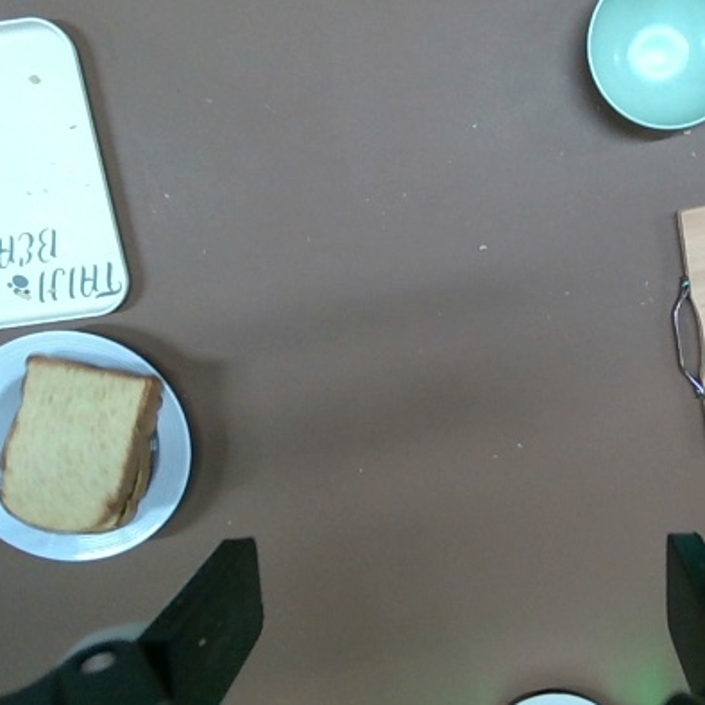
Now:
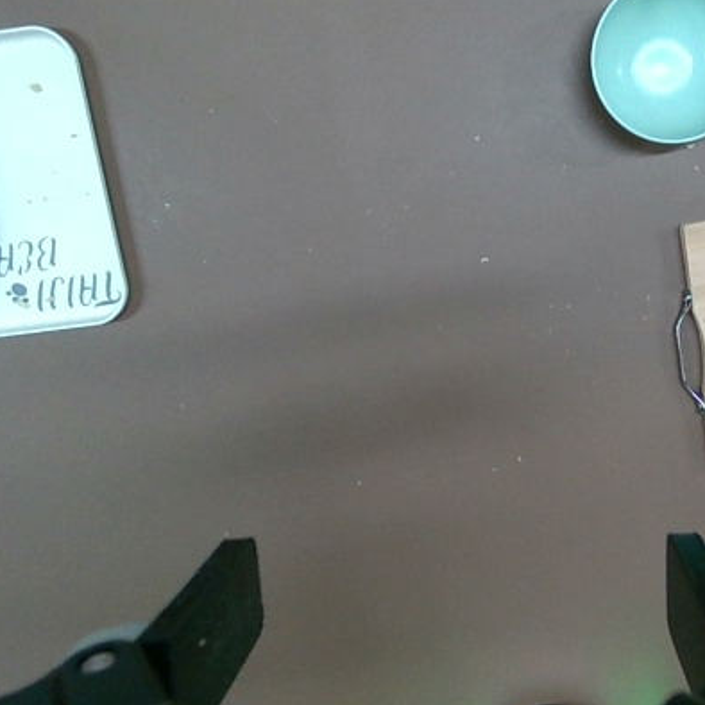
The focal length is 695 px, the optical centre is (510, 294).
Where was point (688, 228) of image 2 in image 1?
[685, 213]
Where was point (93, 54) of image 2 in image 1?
[91, 45]
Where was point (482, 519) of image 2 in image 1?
[482, 506]
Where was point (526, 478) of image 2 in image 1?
[527, 464]
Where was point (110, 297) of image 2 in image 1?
[110, 288]
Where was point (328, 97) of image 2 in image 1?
[325, 86]
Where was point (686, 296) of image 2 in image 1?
[683, 281]
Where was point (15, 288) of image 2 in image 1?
[16, 280]
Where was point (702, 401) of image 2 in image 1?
[700, 386]
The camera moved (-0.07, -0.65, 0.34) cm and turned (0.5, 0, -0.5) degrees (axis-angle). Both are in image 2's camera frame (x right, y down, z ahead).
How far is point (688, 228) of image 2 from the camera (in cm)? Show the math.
Match in image 1: (685, 213)
Lens distortion: small
Without the rotation = (685, 213) rotated by (-0.5, 0, 0.5) degrees = (686, 221)
Shift in y = 221 - 228 = -7 px, too small to triangulate
Estimated depth ≈ 61.5 cm
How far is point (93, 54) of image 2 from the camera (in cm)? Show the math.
Match in image 1: (91, 45)
Lens distortion: small
Without the rotation = (91, 45) rotated by (-0.5, 0, 0.5) degrees = (94, 48)
Shift in y = 48 - 54 = -6 px, too small to triangulate
Estimated depth ≈ 60.6 cm
